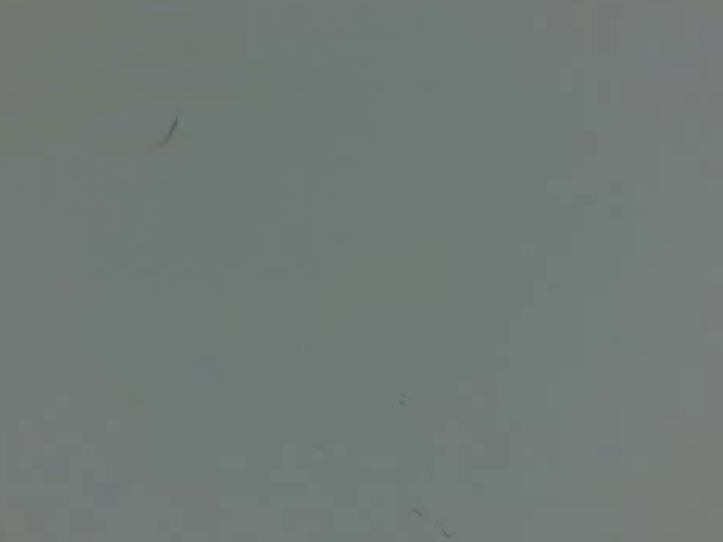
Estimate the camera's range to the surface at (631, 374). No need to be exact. approx. 75 cm
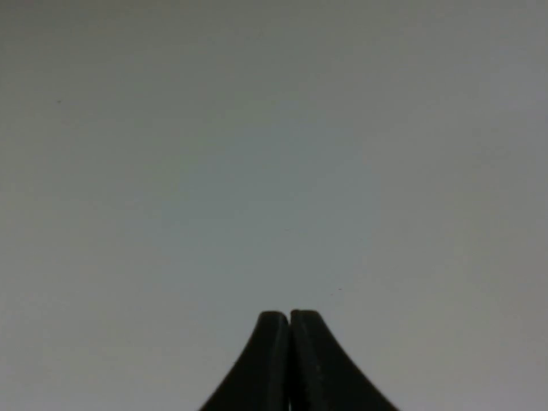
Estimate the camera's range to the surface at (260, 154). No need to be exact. approx. 35 cm
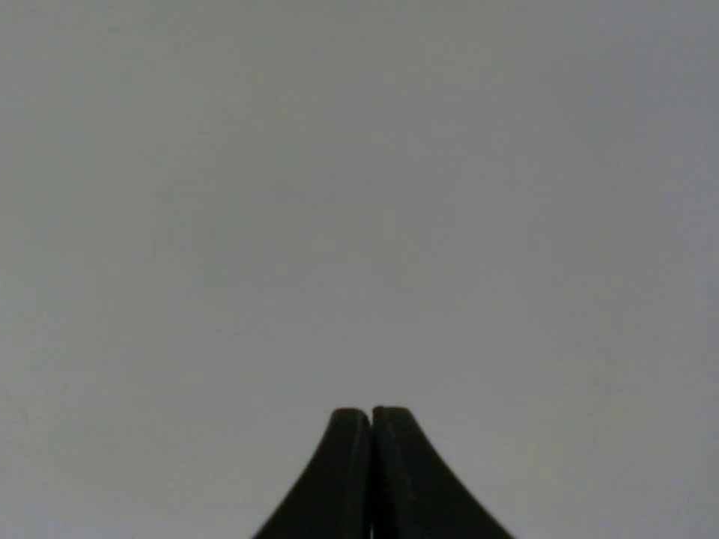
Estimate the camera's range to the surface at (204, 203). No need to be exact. approx. 77 cm
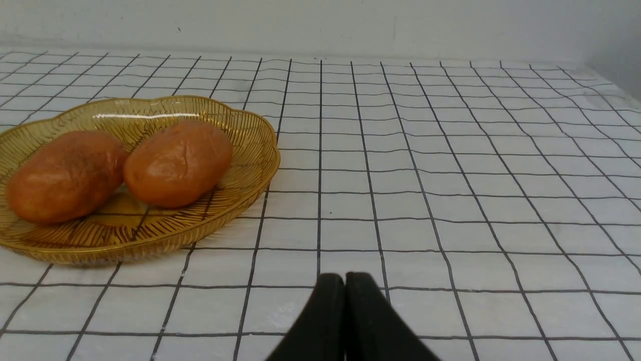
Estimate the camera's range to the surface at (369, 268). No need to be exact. approx. 34 cm
